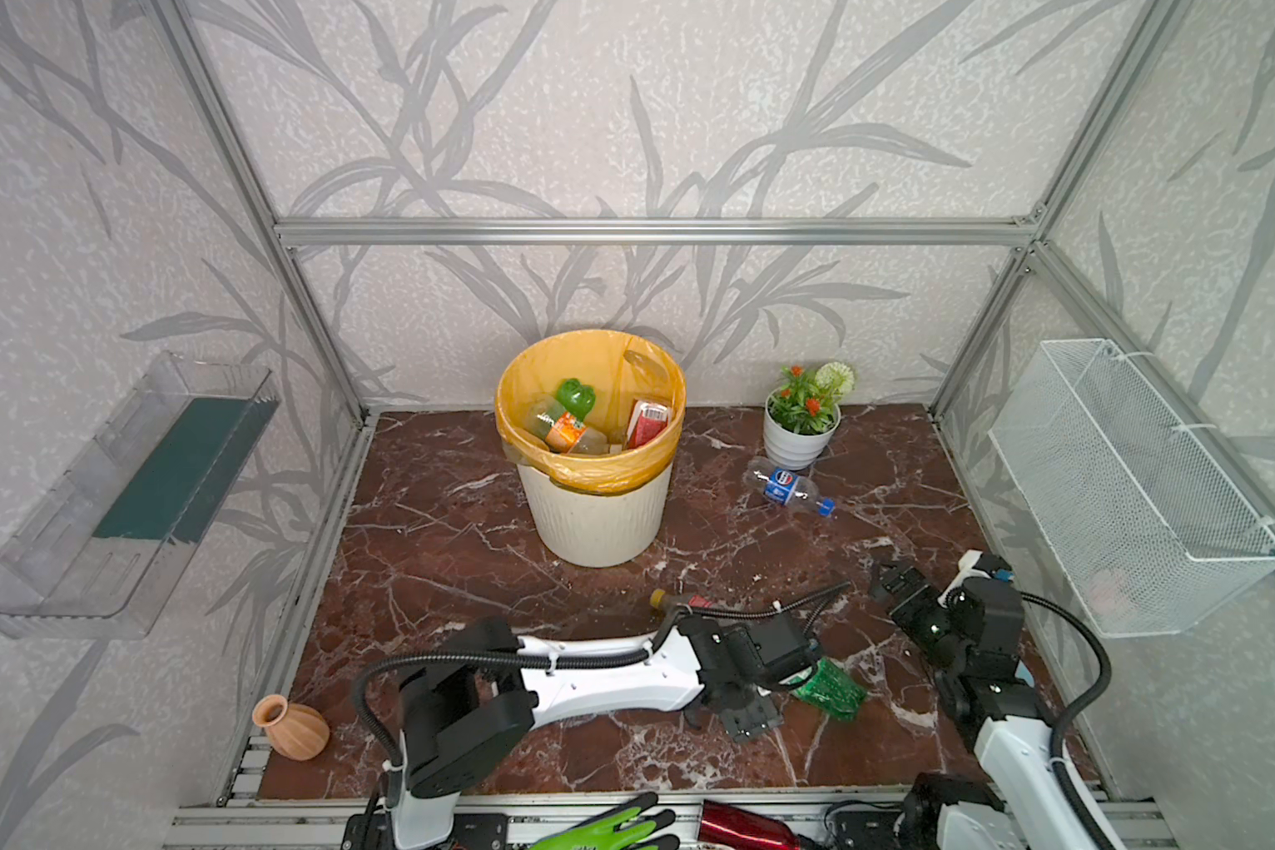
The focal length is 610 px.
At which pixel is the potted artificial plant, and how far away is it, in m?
(802, 415), 1.036 m
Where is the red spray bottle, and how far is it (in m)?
(726, 826), 0.728 m
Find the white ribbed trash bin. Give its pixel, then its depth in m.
(579, 528), 0.904 m
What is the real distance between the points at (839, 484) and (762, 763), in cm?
51.1
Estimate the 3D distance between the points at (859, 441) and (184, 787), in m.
1.193
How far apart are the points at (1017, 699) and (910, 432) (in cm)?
68.9
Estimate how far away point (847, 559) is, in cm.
101.7
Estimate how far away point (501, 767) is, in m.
0.816
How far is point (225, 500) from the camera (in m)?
0.695
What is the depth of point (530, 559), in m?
1.015
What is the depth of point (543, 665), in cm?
48.2
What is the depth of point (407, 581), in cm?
99.3
